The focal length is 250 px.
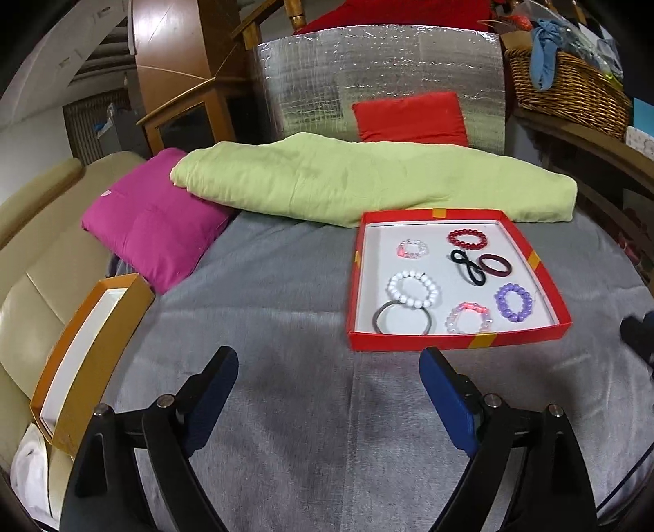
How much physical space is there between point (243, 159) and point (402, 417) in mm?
499

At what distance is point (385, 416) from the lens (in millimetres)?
195

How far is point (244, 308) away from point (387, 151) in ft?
1.699

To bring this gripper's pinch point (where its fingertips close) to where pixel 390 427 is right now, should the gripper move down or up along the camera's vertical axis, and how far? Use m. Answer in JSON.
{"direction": "down", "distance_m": 0.092}

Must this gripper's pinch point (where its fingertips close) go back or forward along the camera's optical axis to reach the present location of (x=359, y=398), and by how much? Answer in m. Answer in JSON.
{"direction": "forward", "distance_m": 0.084}

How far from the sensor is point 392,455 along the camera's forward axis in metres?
0.167

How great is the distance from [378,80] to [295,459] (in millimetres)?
1077

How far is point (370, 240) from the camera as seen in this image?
1.328 feet

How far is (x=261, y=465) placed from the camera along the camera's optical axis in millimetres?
174

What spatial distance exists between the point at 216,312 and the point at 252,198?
22.7 cm

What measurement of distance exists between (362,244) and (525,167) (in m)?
0.425

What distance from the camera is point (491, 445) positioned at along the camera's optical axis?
0.157ft

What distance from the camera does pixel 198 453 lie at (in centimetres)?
18.5

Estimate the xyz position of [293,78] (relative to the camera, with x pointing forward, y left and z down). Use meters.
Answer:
(0.743, 0.131, -0.794)

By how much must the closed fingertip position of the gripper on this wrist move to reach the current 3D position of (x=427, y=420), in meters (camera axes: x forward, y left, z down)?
(0.052, -0.089, 0.088)

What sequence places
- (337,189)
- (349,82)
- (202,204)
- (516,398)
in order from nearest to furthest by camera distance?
(516,398) → (337,189) → (202,204) → (349,82)

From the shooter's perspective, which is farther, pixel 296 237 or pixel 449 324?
pixel 296 237

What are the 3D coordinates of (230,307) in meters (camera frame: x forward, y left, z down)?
(0.340, 0.137, 0.038)

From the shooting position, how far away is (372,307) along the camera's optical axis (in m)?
0.292

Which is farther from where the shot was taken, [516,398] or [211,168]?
[211,168]

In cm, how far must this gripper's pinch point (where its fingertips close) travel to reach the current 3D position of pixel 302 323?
17.3

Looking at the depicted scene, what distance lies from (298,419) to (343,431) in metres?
0.043

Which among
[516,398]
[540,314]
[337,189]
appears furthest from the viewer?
[337,189]

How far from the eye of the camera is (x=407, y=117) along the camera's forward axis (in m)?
0.730

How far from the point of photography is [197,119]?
718mm

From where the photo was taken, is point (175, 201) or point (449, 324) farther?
point (175, 201)

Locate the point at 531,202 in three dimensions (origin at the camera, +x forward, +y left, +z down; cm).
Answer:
(35.3, -40.3, -15.4)
